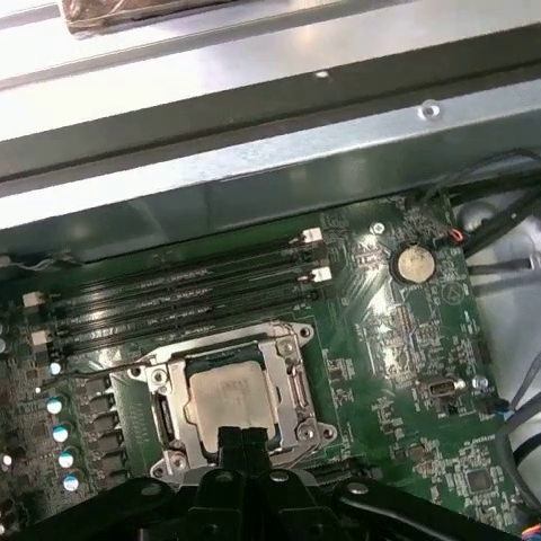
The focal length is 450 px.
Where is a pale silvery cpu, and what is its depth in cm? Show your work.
Position in the image: (229, 398)
Edges: (186, 416), (276, 395)
Span in pixels = √((276 − 186)² + (416 − 395)²) = 92 px
Actual span ≈ 4.9 cm
Depth = focal length × actual span ÷ span in pixels = 450 × 4.9 ÷ 92 = 24.0 cm
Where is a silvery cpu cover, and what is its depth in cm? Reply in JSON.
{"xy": [290, 387], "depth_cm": 23.6}
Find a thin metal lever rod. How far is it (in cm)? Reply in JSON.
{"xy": [87, 373], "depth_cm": 24.1}
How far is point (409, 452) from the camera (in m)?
0.241
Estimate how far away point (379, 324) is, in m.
0.244
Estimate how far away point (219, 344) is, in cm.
24.1
